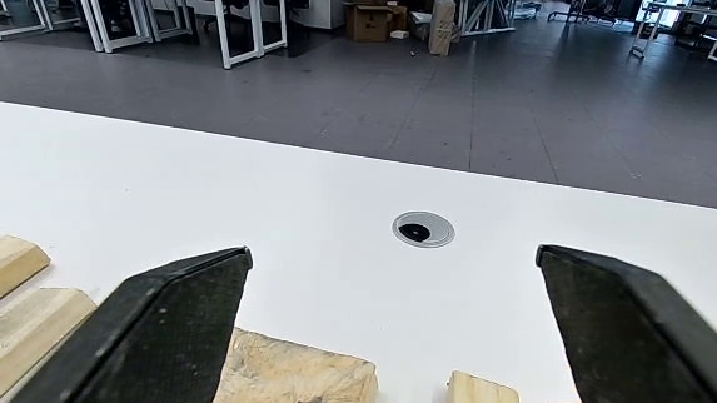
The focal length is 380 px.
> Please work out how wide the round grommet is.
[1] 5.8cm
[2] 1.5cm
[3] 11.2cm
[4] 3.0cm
[1] 5.8cm
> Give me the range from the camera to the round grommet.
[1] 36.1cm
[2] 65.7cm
[1] 36.1cm
